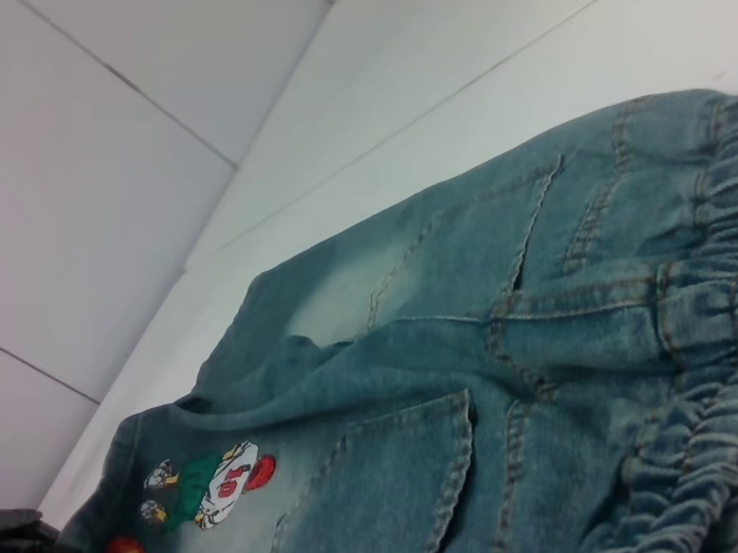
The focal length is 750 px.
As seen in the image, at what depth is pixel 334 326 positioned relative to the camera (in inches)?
19.85

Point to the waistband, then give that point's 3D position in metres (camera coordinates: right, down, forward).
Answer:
(708, 396), at (0.106, 0.038, 0.237)

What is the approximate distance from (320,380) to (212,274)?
488 mm

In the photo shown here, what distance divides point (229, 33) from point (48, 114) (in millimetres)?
309

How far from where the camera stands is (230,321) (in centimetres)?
70.3

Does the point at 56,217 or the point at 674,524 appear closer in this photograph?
the point at 674,524

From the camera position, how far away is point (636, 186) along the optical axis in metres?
0.332

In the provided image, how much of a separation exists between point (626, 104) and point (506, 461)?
0.647ft

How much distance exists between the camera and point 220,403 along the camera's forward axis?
1.761 feet

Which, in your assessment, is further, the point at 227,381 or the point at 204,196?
the point at 204,196

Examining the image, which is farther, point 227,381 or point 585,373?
point 227,381

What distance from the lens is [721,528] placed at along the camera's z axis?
0.697ft

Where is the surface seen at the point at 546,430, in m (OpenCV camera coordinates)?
(0.066, 0.058, 0.283)

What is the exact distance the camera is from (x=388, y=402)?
14.79 inches

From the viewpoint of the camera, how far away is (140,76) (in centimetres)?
104.4

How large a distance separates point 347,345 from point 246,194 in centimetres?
58.3

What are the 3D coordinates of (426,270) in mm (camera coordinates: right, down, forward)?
(34, -4, 444)

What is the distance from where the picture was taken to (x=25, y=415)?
0.885m
